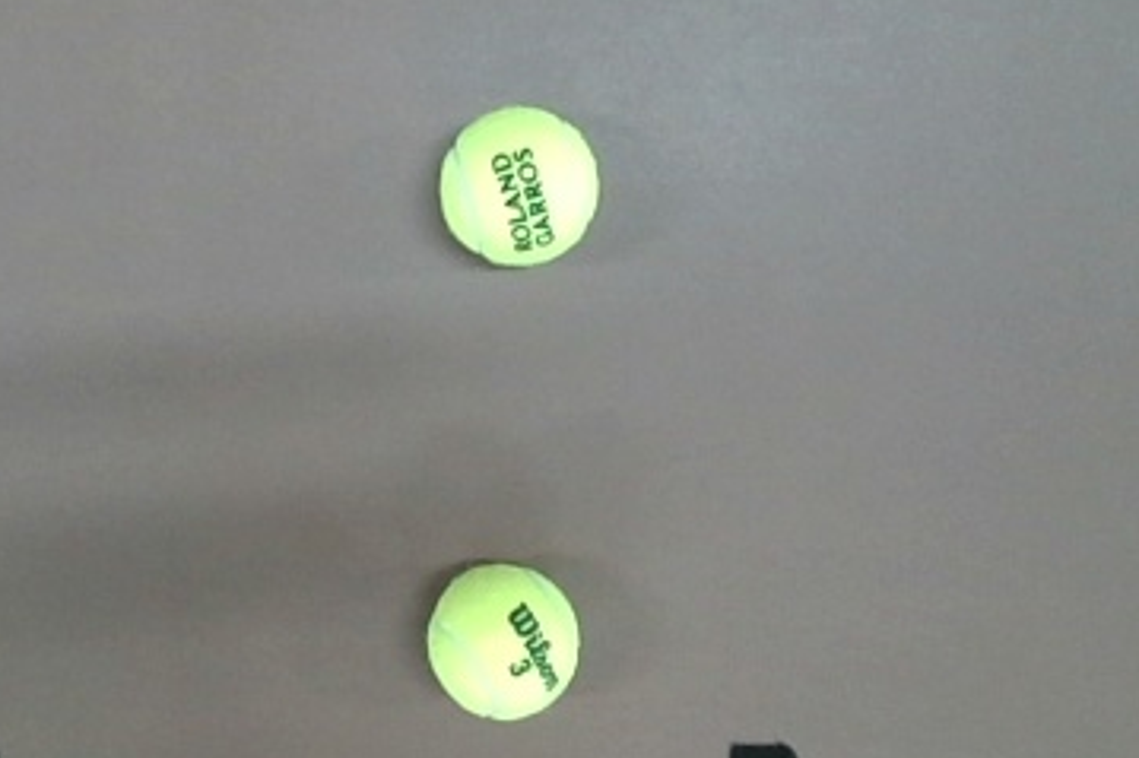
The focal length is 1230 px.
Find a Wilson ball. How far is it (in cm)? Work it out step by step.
Location: (506, 642)
Edge pixels: (502, 562), (502, 721)
Size in pixels = 721 - 562 = 159 px
True size ≈ 6.8 cm
Distance from the camera = focal length * true size / size in pixels = 1230 * 6.8 / 159 = 52.6 cm
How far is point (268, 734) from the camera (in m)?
0.59
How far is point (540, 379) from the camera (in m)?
0.57
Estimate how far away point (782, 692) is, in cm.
58.7
